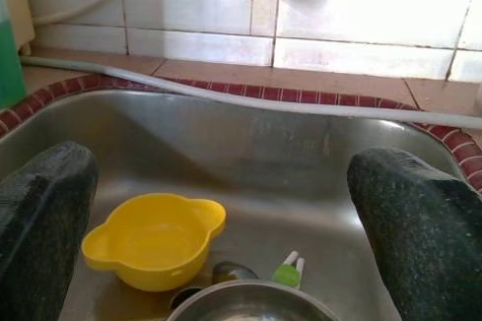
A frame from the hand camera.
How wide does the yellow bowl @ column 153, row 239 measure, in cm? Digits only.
10.9
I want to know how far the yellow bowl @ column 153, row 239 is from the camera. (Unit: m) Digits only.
0.409
